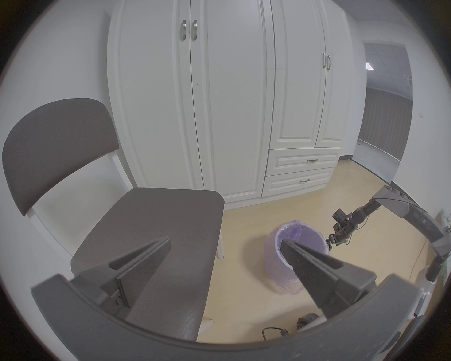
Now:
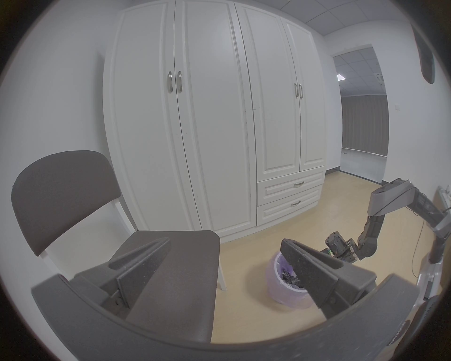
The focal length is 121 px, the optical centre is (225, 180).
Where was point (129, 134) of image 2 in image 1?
[133, 84]
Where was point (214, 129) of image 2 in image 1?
[229, 83]
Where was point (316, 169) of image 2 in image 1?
[331, 149]
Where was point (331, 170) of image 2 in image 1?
[344, 157]
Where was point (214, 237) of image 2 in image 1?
[217, 199]
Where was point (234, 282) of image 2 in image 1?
[231, 251]
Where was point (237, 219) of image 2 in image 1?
[243, 187]
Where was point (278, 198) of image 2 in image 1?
[288, 171]
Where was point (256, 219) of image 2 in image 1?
[262, 190]
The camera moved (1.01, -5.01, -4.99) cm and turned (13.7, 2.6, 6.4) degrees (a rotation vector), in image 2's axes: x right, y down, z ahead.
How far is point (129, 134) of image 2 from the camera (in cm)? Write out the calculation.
Match in image 1: (133, 84)
Lens distortion: too large to triangulate
Depth by eye ≈ 47.4 cm
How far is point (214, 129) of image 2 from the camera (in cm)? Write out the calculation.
Match in image 1: (229, 83)
Lens distortion: too large to triangulate
Depth by eye ≈ 59.8 cm
